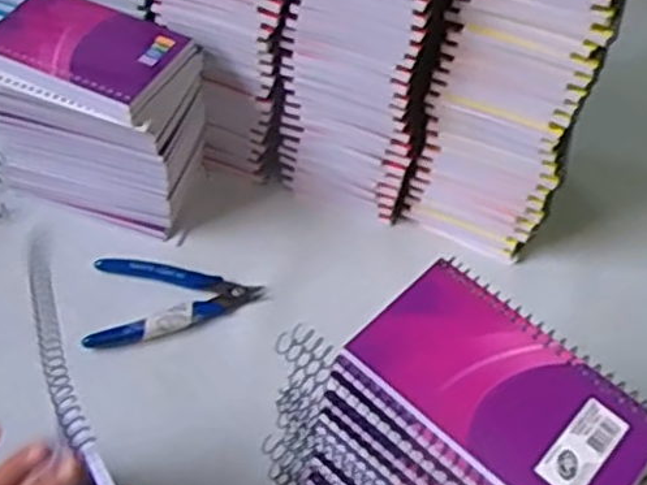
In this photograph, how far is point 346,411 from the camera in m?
0.404

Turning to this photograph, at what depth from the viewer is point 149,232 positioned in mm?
583

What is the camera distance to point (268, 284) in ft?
1.884

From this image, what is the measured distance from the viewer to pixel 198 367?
0.528 m

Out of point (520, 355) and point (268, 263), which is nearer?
point (520, 355)

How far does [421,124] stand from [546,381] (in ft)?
0.717

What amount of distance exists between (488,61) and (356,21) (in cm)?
8.9

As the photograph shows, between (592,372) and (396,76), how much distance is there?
0.217m

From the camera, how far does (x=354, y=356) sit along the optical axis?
1.292 ft

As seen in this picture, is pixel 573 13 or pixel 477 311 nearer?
pixel 477 311

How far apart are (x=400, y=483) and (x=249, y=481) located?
0.398 feet

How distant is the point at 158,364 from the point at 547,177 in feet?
0.956

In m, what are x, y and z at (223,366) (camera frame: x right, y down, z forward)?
(-0.066, 0.080, 0.529)

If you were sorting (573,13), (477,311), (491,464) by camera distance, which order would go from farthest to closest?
1. (573,13)
2. (477,311)
3. (491,464)

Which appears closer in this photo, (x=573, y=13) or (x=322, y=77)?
(x=573, y=13)

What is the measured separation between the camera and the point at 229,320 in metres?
0.554

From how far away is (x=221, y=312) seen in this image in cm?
55.6

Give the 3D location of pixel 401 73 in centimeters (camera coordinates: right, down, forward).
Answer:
(5.1, -11.0, 51.1)

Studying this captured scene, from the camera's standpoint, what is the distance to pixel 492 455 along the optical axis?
0.370 m

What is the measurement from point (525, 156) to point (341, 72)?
13.7 centimetres

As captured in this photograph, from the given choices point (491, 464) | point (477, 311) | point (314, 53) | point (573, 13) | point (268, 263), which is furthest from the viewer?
point (268, 263)

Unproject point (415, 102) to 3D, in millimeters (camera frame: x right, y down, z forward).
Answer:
(62, -95, 534)

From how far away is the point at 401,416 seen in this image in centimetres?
38.3
